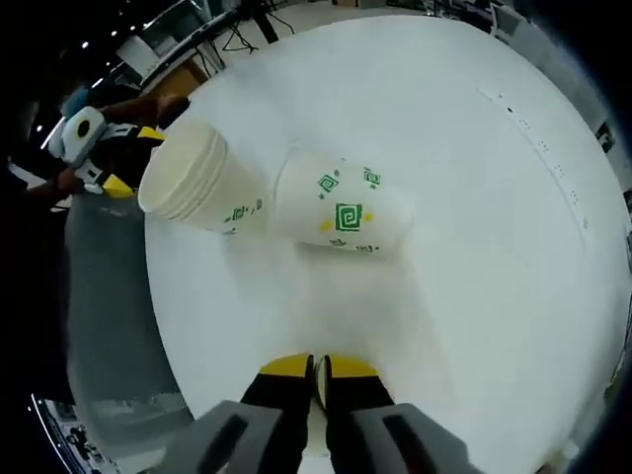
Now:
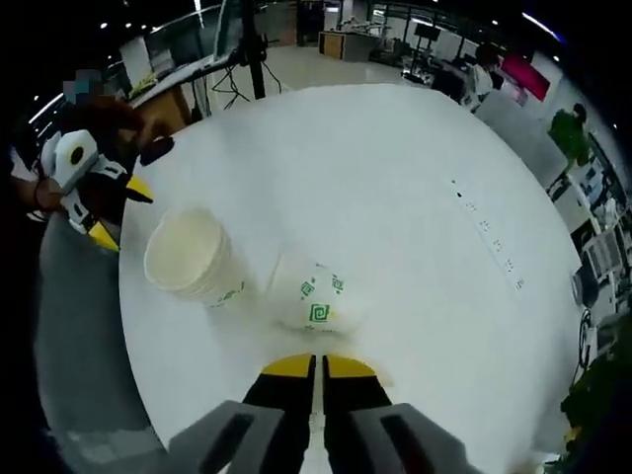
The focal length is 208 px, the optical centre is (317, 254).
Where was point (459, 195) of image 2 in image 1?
[510, 109]
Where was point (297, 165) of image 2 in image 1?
[319, 85]
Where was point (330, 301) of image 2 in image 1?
[362, 199]
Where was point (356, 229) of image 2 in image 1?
[395, 135]
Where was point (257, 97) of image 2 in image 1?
[270, 42]
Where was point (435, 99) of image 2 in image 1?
[462, 28]
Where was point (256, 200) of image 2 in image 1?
[276, 123]
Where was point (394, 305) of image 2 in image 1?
[451, 222]
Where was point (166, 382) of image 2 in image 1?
[186, 333]
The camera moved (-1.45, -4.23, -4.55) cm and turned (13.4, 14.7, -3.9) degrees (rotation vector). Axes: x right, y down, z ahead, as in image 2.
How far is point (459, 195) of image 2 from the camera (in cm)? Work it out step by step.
Match in image 1: (510, 109)
Lens distortion: too large to triangulate
Estimated depth ≈ 30.7 cm
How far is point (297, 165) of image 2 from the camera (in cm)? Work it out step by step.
Match in image 1: (319, 85)
Lens distortion: too large to triangulate
Estimated depth ≈ 31.7 cm
